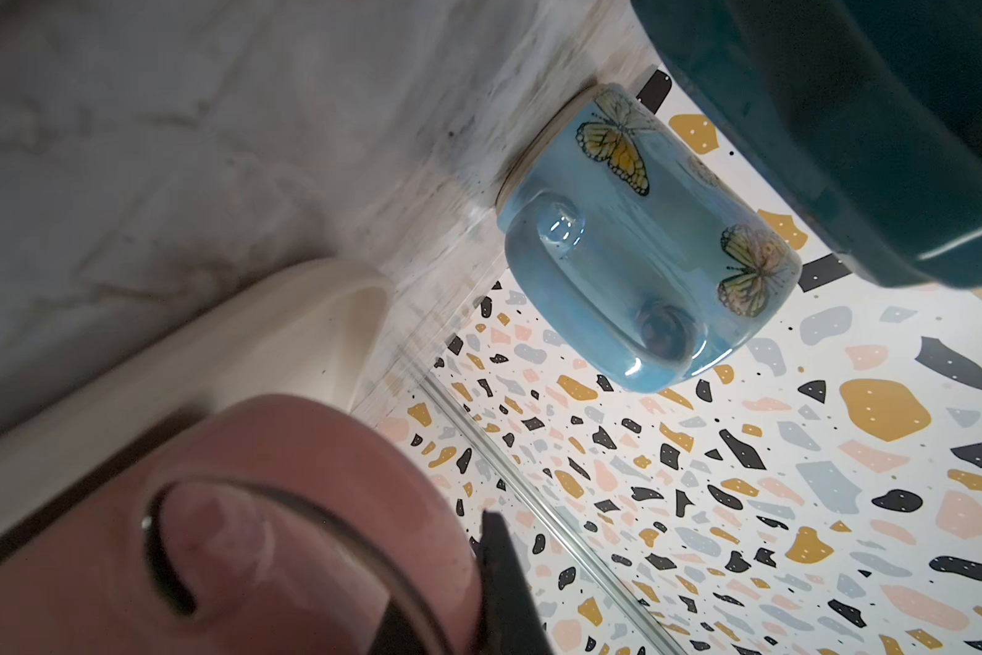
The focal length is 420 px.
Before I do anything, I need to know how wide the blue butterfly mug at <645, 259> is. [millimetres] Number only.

111

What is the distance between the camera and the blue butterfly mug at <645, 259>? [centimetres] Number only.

16.6

